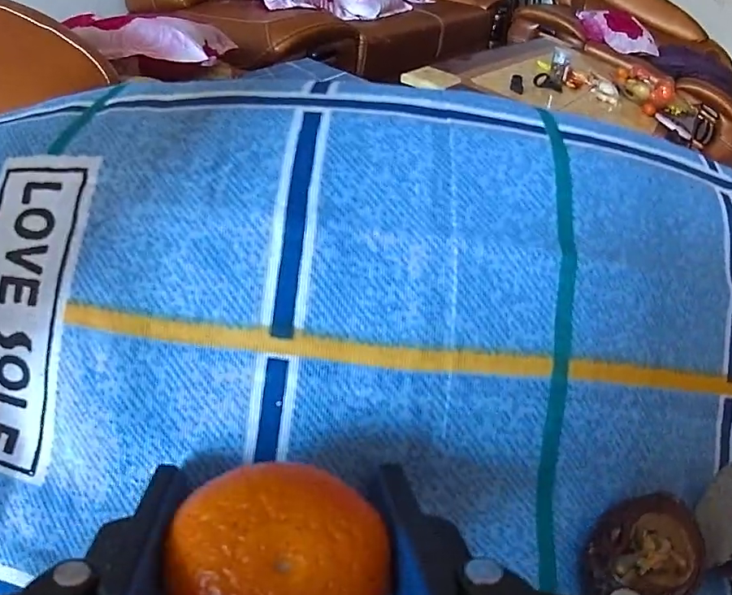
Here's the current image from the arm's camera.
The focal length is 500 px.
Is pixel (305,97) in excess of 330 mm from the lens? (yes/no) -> no
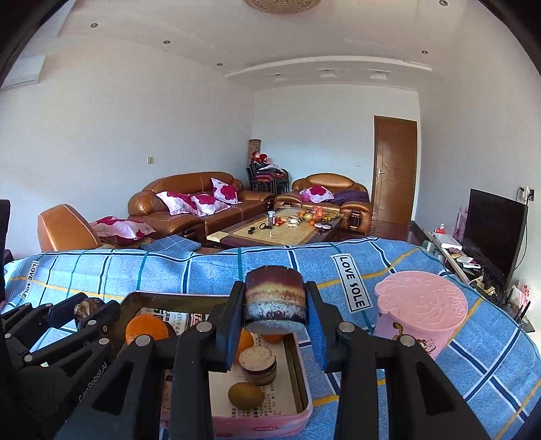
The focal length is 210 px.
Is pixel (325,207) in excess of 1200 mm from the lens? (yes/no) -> yes
